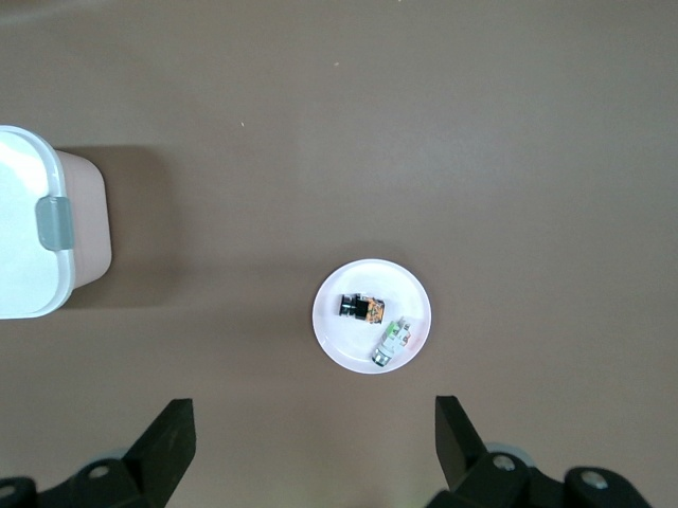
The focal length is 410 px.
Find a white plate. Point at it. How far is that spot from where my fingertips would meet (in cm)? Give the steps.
Where the fingertips would meet: at (314, 404), depth ≈ 16.4 cm
White plate: at (350, 339), depth ≈ 65.7 cm
Ahead = object depth - fingertip depth = 65.7 - 16.4 = 49.3 cm
Right of the fingertips ≈ 2.5 cm
Down from the fingertips ≈ 7.4 cm
Straight-line distance = √(ahead² + right² + down²) = √(49.3² + 2.5² + 7.4²) = 49.9 cm
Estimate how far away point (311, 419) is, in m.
0.682
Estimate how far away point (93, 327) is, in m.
0.675
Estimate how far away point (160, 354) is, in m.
0.677
